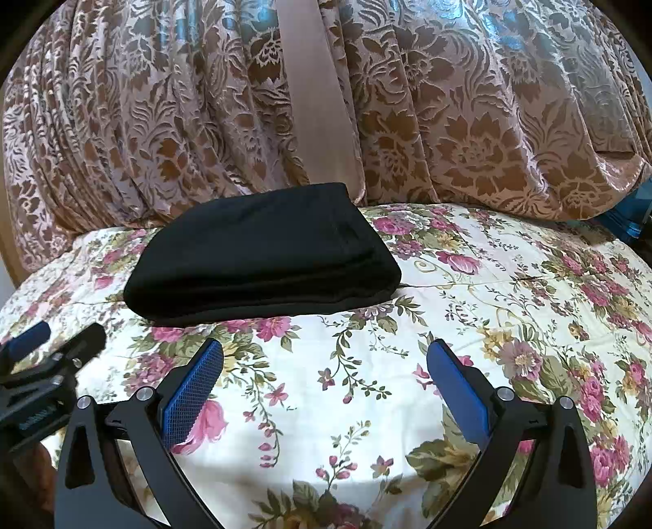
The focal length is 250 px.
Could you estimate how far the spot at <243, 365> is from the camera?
19 centimetres
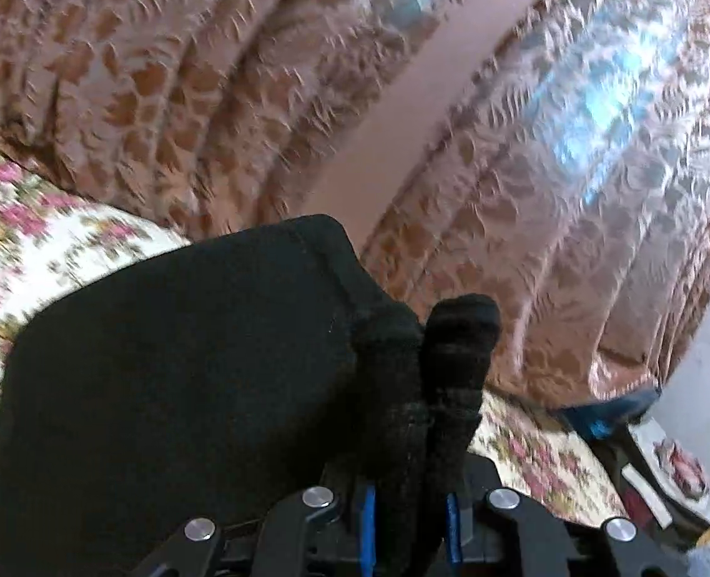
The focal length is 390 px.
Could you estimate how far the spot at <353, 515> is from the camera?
8 centimetres
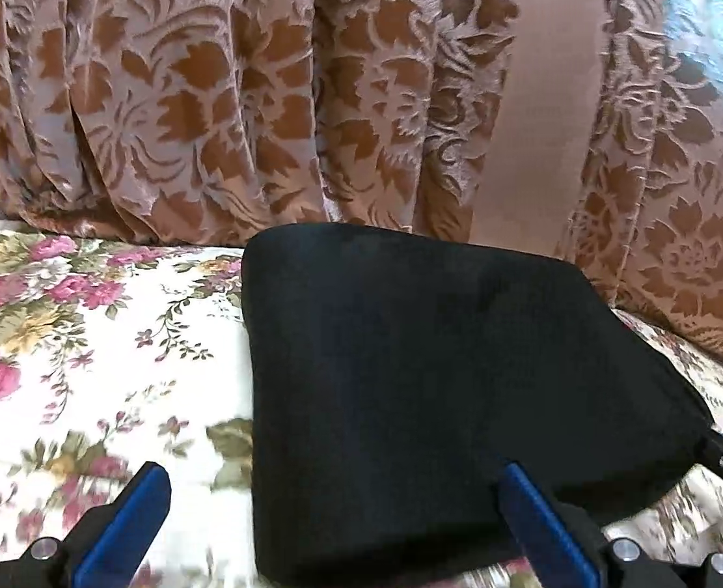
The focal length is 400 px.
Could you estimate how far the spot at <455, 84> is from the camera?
38 centimetres
